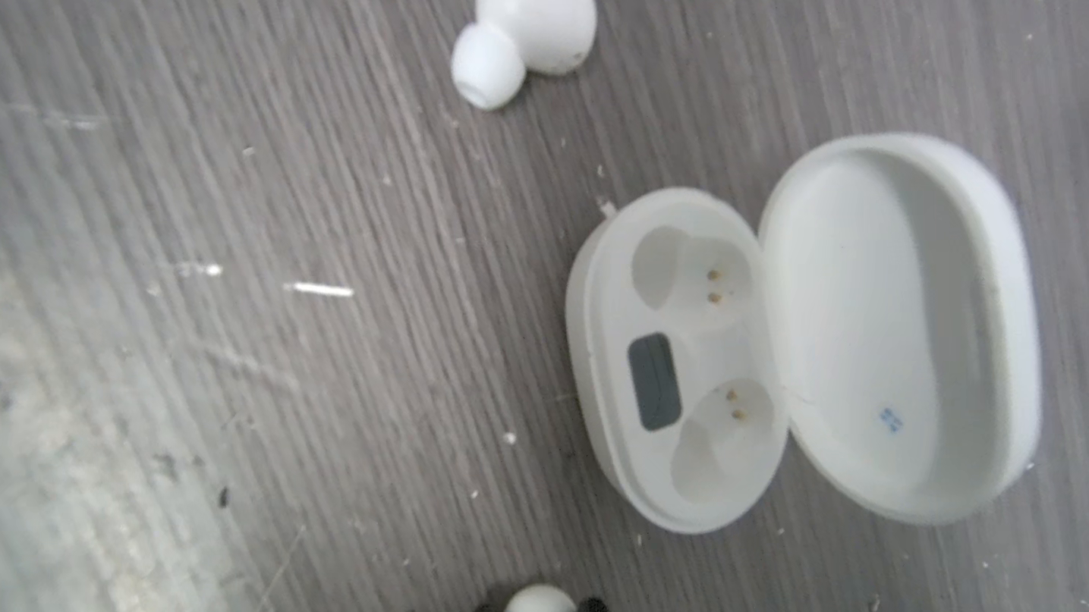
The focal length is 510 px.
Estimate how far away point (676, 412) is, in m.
0.090
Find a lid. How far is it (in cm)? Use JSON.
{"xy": [898, 281], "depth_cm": 7.8}
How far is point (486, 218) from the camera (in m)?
0.097
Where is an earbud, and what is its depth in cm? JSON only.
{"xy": [534, 29], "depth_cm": 8.7}
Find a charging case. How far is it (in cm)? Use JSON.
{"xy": [848, 328], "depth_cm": 8.7}
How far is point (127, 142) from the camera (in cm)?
7.9
